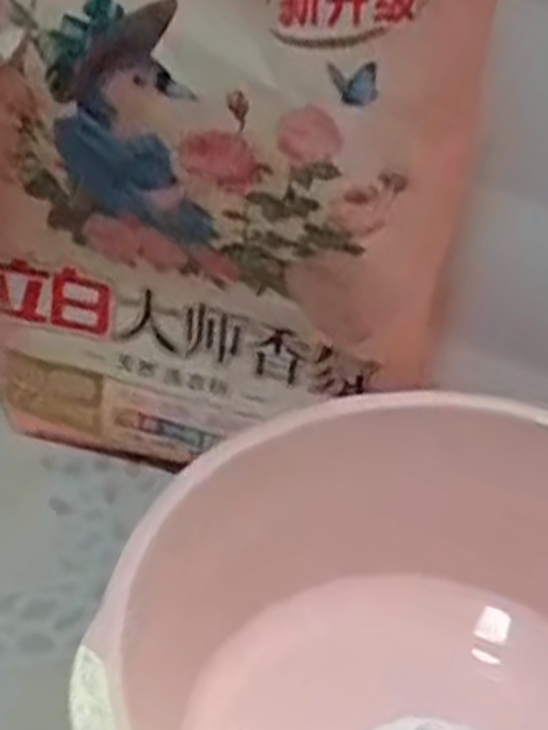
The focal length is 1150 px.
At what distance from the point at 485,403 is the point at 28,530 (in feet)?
0.946

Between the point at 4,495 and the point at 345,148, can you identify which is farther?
the point at 4,495

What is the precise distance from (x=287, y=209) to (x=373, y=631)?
262 mm

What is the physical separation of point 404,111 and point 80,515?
32.4 cm

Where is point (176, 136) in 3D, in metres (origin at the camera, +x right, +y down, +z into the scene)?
(-0.047, -0.107, 0.549)

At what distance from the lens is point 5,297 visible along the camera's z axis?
696 mm

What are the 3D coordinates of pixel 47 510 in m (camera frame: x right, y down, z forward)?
(-0.142, 0.091, 0.706)

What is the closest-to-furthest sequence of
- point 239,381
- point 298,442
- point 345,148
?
point 345,148, point 298,442, point 239,381

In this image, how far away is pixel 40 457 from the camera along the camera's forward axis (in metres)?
0.743

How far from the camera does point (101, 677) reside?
1.509 feet

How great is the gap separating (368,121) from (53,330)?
0.258m

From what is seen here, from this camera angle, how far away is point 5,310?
702 mm

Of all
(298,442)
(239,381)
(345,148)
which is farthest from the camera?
(239,381)

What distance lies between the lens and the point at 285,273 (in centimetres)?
61.3

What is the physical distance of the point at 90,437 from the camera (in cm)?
73.6

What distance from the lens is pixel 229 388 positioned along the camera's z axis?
2.238ft

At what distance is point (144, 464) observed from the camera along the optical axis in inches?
28.69

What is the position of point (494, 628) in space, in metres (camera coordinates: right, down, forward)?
(0.129, 0.155, 0.682)

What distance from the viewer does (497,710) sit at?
69.5cm

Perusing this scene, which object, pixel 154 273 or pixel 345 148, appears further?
pixel 154 273

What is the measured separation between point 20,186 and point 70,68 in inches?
5.02

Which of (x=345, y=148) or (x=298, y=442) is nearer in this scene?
(x=345, y=148)

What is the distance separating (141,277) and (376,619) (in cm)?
24.3
